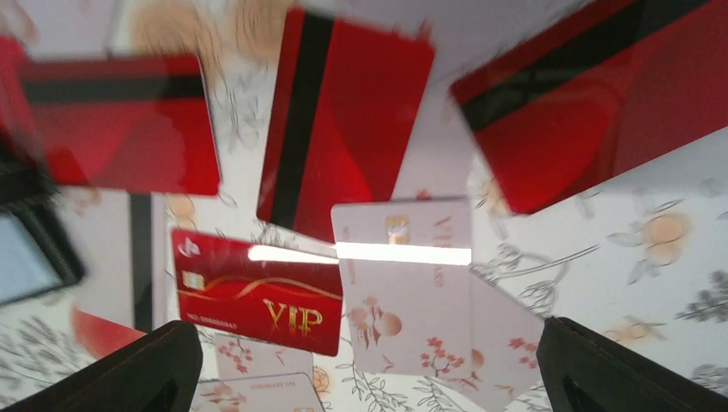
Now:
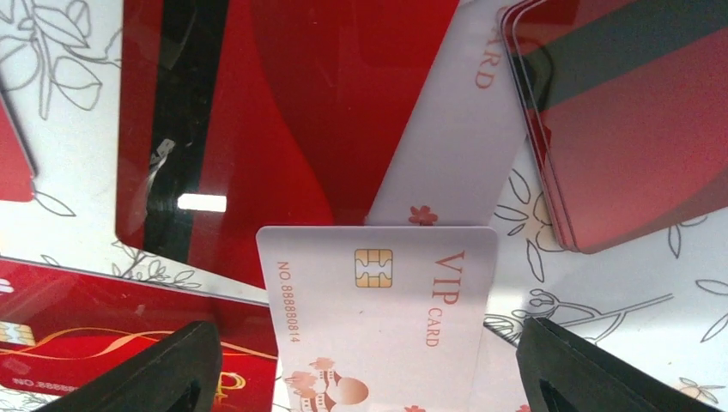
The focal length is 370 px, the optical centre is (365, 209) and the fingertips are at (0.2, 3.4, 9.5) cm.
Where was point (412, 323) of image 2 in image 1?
[424, 269]
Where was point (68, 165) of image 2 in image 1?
[238, 177]
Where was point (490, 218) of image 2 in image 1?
[463, 194]
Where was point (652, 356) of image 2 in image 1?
[597, 296]
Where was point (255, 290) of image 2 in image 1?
[329, 248]
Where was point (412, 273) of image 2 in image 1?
[420, 232]
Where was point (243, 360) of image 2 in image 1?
[321, 300]
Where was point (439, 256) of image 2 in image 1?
[435, 220]
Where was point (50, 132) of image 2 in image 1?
[232, 161]
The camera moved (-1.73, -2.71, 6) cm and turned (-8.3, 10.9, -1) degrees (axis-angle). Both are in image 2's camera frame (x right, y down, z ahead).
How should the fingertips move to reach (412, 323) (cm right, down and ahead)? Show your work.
Match in image 1: (424, 269)
Lens distortion: small
Corrected for the turn = (424, 269) rotated by (8.3, -10.9, 1) degrees = (352, 215)
Parallax in y = 215 - 323 = -108 px
Pixels from centre = 215 - 209 = 6 px
Depth = (focal length * move down - pixels from centre * move ahead) / parallax = (370 * (-2.71) - 6 * 6) / (-108) = (-1002.7 - 36) / (-108) = -1038.7 / (-108) = 9.6 cm
Right of the camera = (x - centre x) * depth / focal length = (412 - 365) * 9.6 / 370 = 1.2 cm
Down from the camera = (y - centre y) * depth / focal length = (323 - 209) * 9.6 / 370 = 3.0 cm
From the fingertips = (right, down, depth) - fingertips = (1.2, 3.0, 9.6) - (0.2, 3.4, 9.5) = (1.0, -0.4, 0.1) cm
Between the fingers? yes
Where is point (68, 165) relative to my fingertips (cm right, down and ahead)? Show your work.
Match in image 1: (238, 177)
Lens distortion: small
Corrected for the turn = (238, 177) rotated by (8.3, -10.9, 1) degrees = (149, 113)
Parallax in x = 149 - 68 = 81 px
Pixels from centre = 149 - 365 = -216 px
Depth = (focal length * move right - pixels from centre * move ahead) / parallax = (370 * (-1.73) - (-216) * 6) / 81 = (-640.1 - (-1296)) / 81 = 655.9 / 81 = 8.1 cm
Right of the camera = (x - centre x) * depth / focal length = (68 - 365) * 8.1 / 370 = -6.5 cm
Down from the camera = (y - centre y) * depth / focal length = (165 - 209) * 8.1 / 370 = -1.0 cm
From the fingertips = (right, down, depth) - fingertips = (-6.5, -1.0, 8.1) - (0.2, 3.4, 9.5) = (-6.7, -4.4, -1.4) cm
Between the fingers? no
